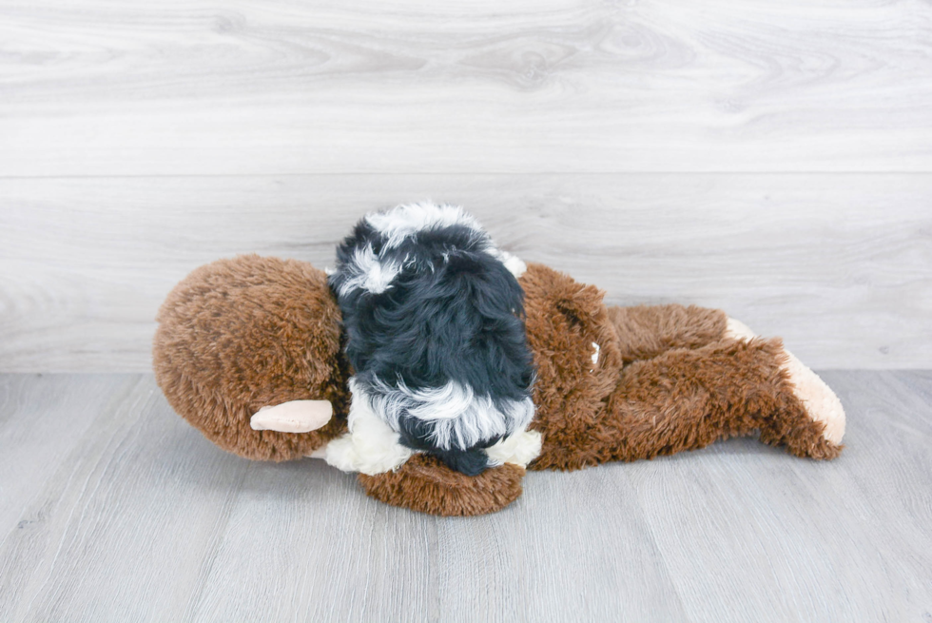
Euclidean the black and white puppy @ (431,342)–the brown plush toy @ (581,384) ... 18 centimetres
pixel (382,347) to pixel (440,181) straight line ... 25 centimetres
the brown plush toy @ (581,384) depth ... 71 centimetres
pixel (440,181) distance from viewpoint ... 80 centimetres
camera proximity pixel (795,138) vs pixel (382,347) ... pixel (382,347)
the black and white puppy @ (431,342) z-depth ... 60 centimetres
